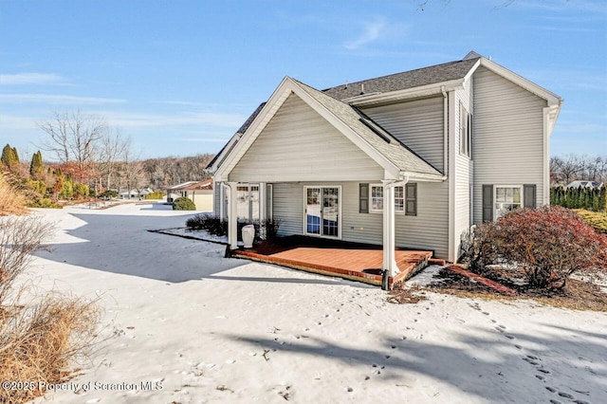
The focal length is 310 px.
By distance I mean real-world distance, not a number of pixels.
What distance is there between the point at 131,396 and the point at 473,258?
882cm

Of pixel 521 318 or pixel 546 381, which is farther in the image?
pixel 521 318

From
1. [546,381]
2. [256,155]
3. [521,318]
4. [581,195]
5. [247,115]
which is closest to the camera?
[546,381]

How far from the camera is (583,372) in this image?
385 cm

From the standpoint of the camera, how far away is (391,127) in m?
10.6

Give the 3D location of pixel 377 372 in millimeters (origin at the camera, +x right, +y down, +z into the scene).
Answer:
(909, 2105, 3775)

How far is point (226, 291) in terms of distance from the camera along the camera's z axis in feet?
22.8

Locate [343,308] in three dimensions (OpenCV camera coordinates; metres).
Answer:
(0.77, 2.04, 5.85)

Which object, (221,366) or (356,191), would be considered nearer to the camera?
(221,366)

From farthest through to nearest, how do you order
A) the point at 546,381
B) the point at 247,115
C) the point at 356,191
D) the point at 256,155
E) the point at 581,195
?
the point at 581,195, the point at 247,115, the point at 356,191, the point at 256,155, the point at 546,381

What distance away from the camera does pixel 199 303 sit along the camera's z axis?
20.3ft

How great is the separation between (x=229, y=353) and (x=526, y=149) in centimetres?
1193

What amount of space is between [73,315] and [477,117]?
43.1 ft

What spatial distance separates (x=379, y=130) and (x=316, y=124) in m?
2.32

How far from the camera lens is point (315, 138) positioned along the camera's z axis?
26.9 feet

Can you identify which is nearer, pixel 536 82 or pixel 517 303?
pixel 517 303

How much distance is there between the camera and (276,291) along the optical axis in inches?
273

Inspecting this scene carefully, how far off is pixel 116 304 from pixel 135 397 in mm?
3437

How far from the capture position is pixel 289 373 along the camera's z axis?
3.75 meters

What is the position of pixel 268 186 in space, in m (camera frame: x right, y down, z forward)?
(-1.51, -0.68, 13.30)

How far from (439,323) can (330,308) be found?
1.92 meters

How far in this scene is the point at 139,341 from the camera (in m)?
4.54

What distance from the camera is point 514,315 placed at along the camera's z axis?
5.57m
